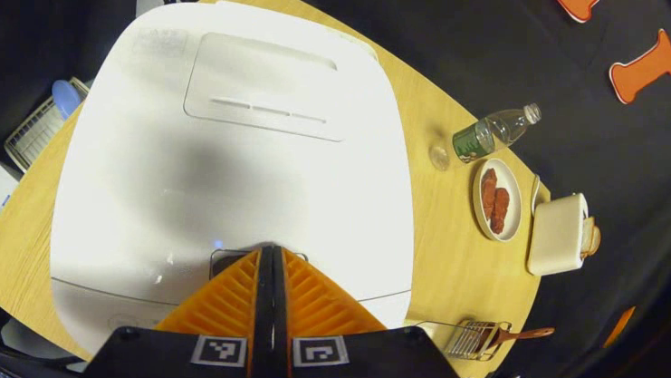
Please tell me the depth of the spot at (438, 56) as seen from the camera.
21.4 inches
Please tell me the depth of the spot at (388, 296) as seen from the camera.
7.3 inches
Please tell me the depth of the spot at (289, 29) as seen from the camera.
8.4 inches
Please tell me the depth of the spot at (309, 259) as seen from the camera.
6.6 inches
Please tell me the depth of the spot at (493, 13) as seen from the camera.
15.5 inches
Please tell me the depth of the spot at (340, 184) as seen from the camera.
7.7 inches
